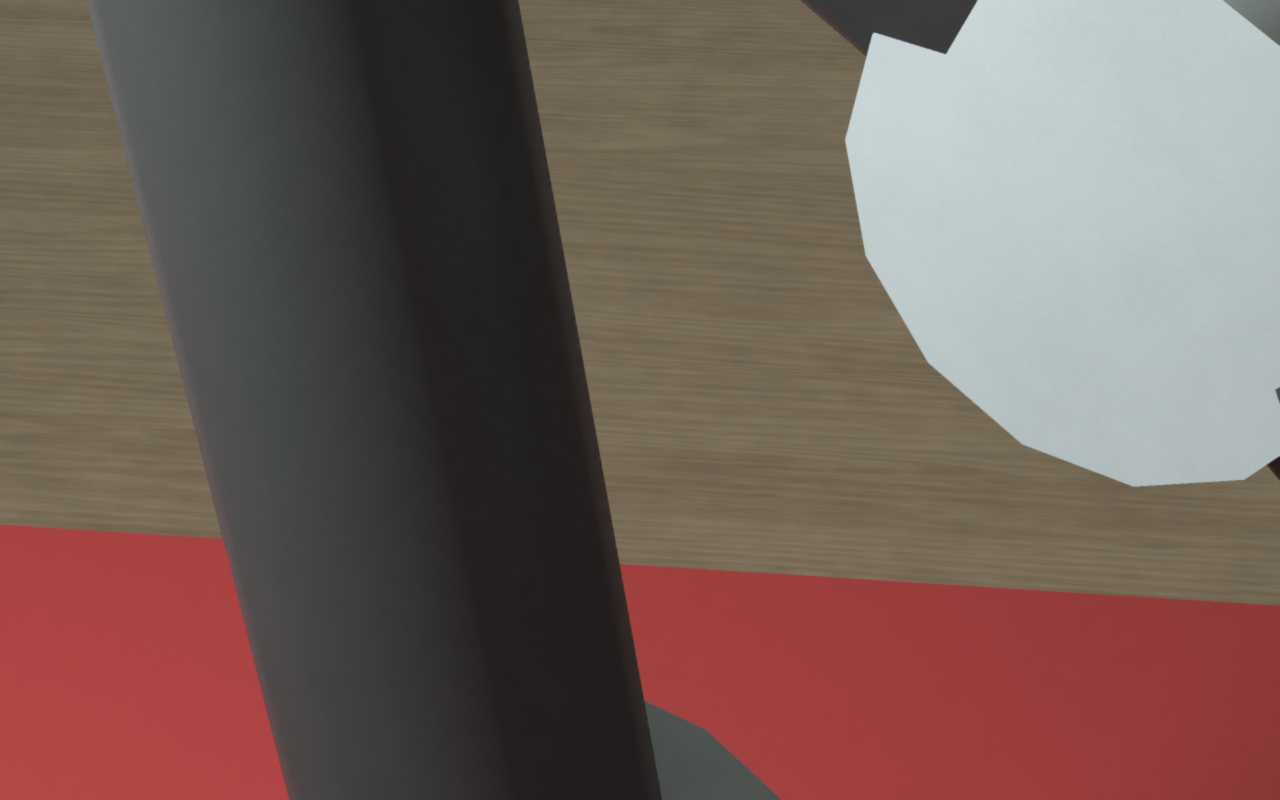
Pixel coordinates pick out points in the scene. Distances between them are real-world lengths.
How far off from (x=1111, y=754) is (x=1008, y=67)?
517 mm

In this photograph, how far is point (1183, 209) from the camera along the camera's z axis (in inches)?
19.73

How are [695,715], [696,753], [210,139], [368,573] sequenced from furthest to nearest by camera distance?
[695,715]
[696,753]
[368,573]
[210,139]

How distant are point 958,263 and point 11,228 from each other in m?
2.251

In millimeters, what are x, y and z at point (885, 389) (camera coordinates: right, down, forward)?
(211, -9, 2445)

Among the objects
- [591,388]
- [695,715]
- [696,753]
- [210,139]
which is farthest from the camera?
[591,388]

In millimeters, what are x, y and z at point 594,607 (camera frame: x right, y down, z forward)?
(-10, 45, 612)

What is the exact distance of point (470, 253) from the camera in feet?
1.834

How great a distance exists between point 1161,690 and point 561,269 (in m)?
0.482

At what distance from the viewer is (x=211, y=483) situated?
0.606 meters

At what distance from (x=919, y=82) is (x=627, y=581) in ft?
1.841

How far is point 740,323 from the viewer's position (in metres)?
2.536

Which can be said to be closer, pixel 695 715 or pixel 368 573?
pixel 368 573

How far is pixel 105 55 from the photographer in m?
0.558

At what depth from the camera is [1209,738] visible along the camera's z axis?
0.991m

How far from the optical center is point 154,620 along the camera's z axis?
3.450 feet

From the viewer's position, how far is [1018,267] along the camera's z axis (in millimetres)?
530

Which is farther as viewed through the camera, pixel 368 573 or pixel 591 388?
pixel 591 388

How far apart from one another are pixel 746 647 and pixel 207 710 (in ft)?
0.639

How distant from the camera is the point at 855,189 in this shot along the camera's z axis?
546mm

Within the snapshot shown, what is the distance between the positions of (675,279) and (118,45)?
2.060 m

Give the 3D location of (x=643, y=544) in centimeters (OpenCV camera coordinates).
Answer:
(0.3, 11.5, 226.3)
